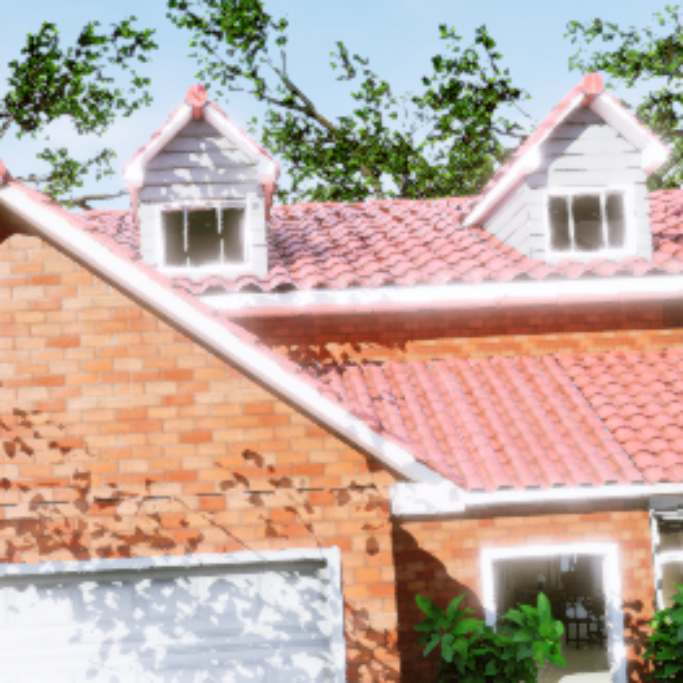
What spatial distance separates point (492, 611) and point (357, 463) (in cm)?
484

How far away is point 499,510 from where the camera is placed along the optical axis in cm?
1068

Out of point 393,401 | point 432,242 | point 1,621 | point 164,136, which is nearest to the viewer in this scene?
point 1,621

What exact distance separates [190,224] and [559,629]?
26.2 feet

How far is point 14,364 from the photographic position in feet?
20.6

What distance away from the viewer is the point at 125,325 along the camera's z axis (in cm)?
649

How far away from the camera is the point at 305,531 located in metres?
6.40

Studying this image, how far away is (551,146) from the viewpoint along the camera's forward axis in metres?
14.1

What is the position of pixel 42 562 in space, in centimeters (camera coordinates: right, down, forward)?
(-230, 169, 598)

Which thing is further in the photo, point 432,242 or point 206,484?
point 432,242

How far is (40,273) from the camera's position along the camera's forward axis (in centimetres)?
646

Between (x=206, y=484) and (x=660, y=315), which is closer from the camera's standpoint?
(x=206, y=484)

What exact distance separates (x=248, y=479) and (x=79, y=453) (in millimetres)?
1336

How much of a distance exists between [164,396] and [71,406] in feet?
2.41

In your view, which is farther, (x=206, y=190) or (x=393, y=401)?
(x=206, y=190)

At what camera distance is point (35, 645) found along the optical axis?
19.6 ft

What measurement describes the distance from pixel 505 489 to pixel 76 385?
609 centimetres

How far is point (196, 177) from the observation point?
13.1 meters

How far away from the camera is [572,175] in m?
14.1

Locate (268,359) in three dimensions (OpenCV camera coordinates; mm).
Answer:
(-572, 162, 6322)

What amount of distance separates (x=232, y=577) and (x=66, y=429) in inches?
69.0

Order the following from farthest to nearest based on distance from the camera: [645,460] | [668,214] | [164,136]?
[668,214] → [164,136] → [645,460]

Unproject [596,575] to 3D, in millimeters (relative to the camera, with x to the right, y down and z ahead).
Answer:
(6775, 6410, 22742)
